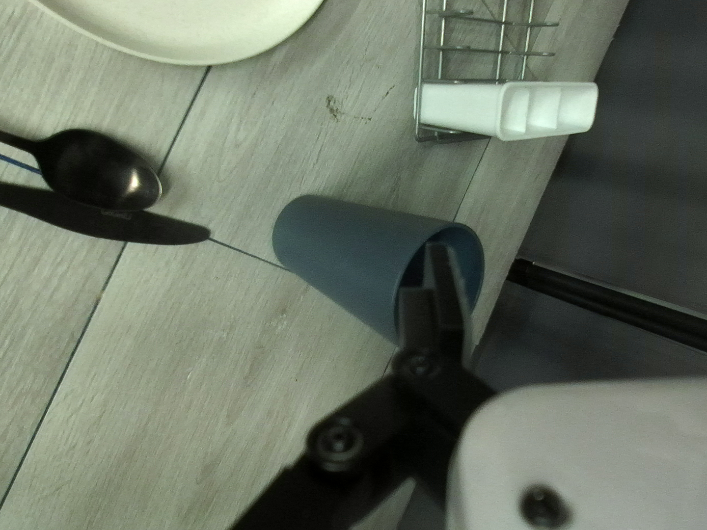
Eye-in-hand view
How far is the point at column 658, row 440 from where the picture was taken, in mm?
around 71 millimeters
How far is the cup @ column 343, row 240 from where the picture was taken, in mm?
around 336 millimeters
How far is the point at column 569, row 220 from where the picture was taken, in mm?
around 719 millimeters
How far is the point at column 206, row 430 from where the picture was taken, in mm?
around 430 millimeters
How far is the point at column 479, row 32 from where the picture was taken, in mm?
around 498 millimeters
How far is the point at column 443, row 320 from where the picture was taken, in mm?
around 115 millimeters
